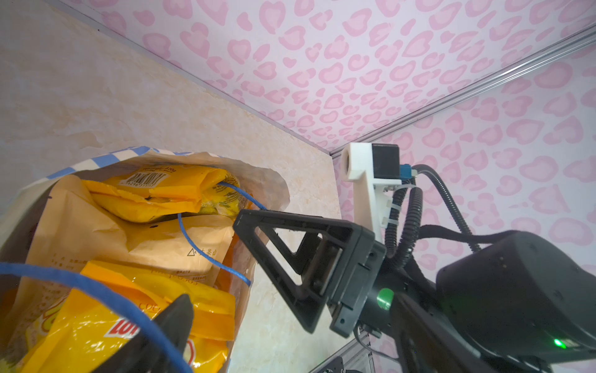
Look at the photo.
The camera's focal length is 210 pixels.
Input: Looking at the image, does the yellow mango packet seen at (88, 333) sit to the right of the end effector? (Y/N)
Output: N
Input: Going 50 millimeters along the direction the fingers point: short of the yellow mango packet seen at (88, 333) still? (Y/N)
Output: N
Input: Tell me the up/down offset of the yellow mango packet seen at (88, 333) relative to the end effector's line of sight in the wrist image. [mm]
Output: You need 52 millimeters down.
